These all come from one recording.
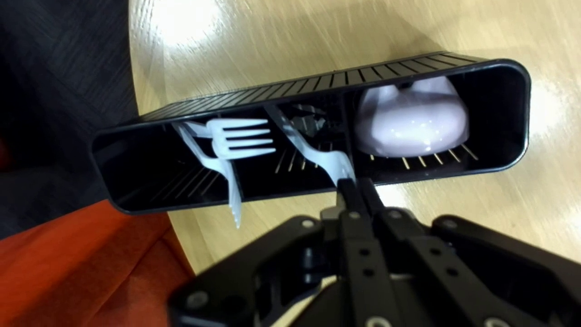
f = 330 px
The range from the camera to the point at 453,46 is 27.0 centimetres.
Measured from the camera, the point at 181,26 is 28.3 centimetres away.
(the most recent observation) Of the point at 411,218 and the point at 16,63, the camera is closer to the point at 411,218.
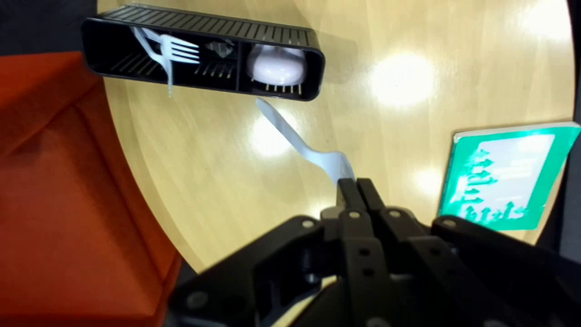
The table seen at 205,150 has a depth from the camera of 57.5 centimetres.
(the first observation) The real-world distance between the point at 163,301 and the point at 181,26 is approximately 48.3 centimetres.
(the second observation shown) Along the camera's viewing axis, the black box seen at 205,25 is 37.9 centimetres out.
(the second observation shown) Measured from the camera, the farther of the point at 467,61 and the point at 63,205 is the point at 63,205.
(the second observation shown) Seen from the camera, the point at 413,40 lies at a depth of 46.3 centimetres.
